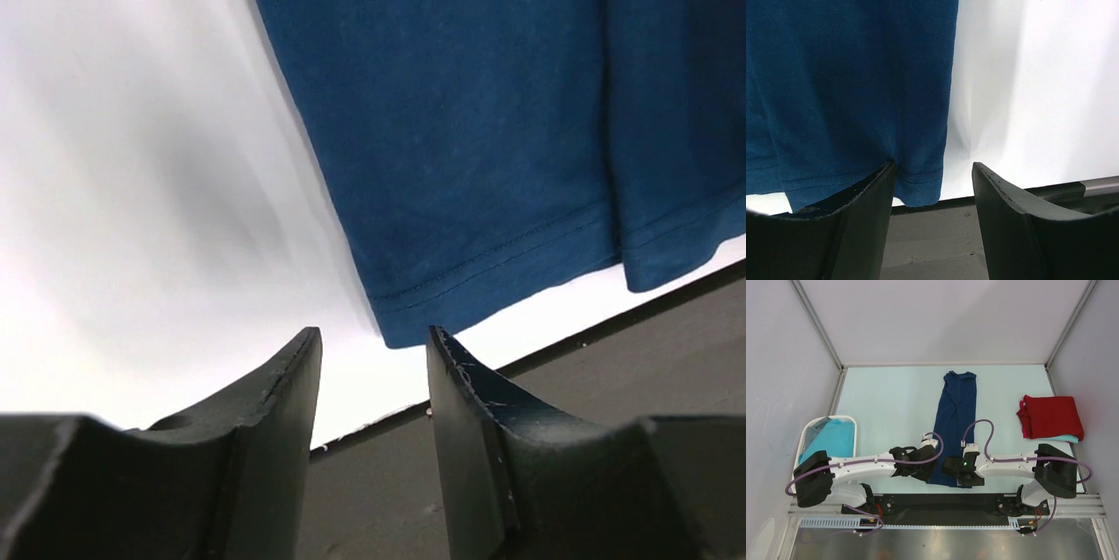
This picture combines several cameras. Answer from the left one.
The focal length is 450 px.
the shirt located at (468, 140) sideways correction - Right by 33mm
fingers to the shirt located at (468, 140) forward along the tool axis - 48mm
